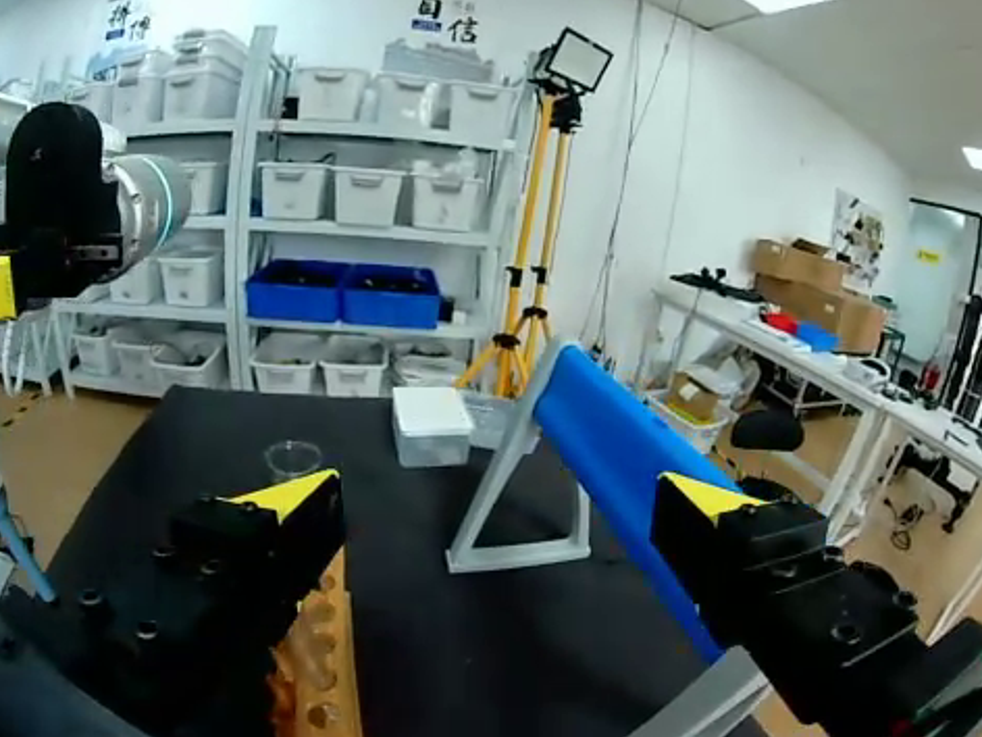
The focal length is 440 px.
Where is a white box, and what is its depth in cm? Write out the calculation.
Pixel: (431, 419)
Edge pixels: (394, 427), (473, 427)
Size in the image = 473 - 394 = 79 px
Physical size: about 11.0 cm
Depth = focal length * physical size / size in the image = 440 * 11.0 / 79 = 61.3 cm
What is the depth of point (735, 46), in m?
2.424
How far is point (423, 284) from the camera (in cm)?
214.1
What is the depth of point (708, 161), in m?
2.643
